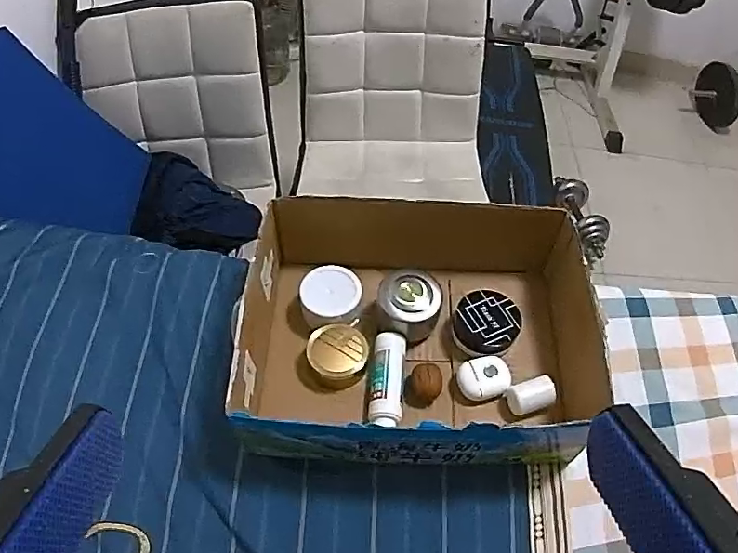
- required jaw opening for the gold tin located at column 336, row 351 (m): 0.064
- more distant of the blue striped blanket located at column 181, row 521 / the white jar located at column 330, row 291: white jar
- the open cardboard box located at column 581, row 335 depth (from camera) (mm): 536
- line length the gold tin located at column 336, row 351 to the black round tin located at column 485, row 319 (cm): 16.1
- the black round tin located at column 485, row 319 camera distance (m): 0.593
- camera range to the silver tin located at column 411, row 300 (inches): 23.0
